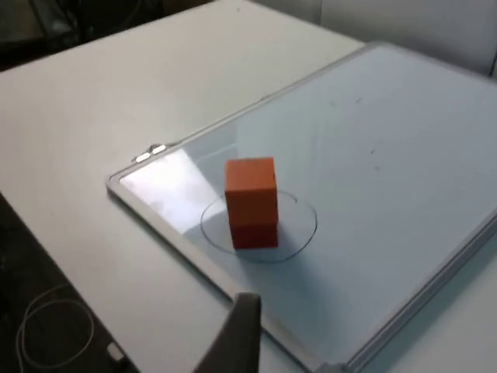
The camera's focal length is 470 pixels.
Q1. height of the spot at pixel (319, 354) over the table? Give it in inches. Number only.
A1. 0

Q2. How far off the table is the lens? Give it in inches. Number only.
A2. 15

